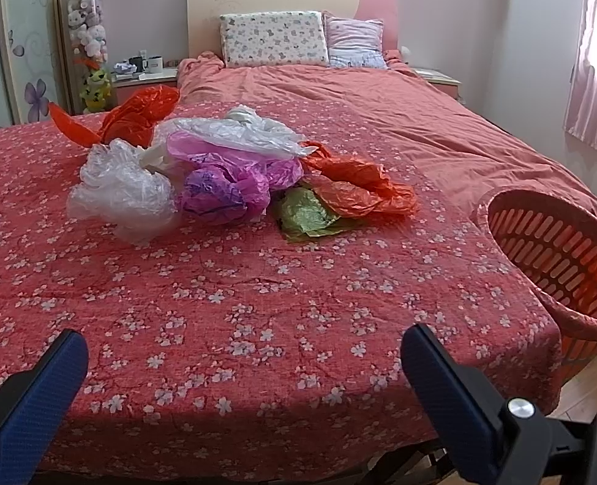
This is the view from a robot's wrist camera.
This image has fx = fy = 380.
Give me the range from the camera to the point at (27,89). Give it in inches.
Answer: 57.7 in
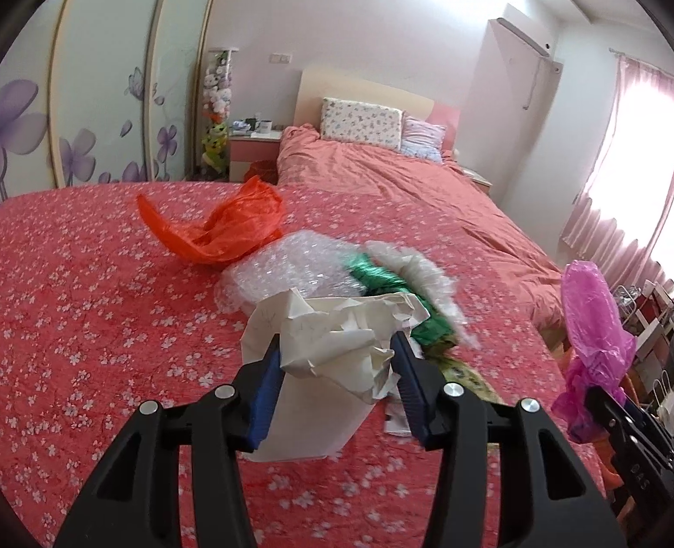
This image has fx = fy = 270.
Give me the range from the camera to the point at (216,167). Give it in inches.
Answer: 76.2 in
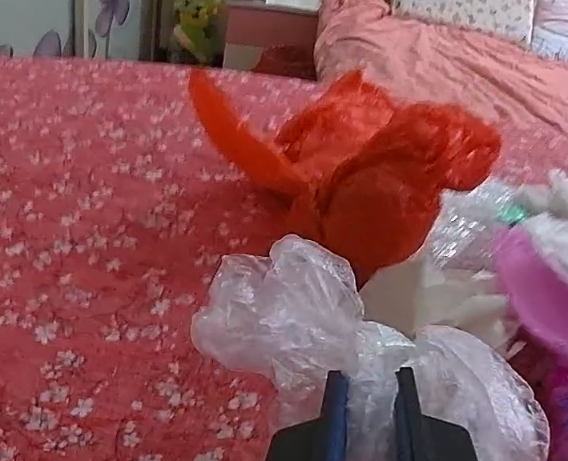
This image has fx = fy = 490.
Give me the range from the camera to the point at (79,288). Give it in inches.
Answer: 9.4 in
